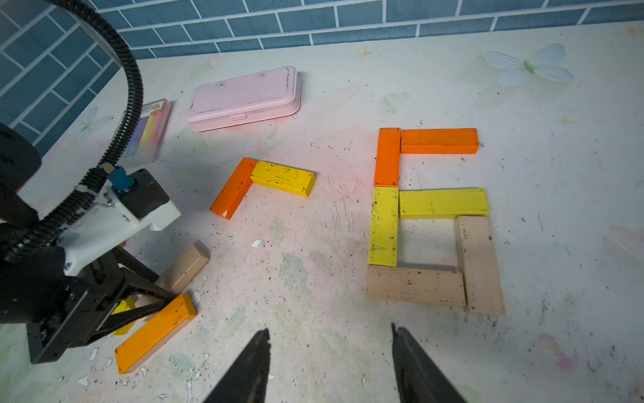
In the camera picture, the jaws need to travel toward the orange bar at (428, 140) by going up.
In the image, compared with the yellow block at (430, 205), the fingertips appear lower.
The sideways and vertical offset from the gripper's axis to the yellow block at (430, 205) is 12 cm right and 2 cm down.
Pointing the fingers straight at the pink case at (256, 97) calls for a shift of 12 cm left and 8 cm up.
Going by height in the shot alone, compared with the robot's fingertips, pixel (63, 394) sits lower.
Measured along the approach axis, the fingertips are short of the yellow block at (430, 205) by 17 cm.
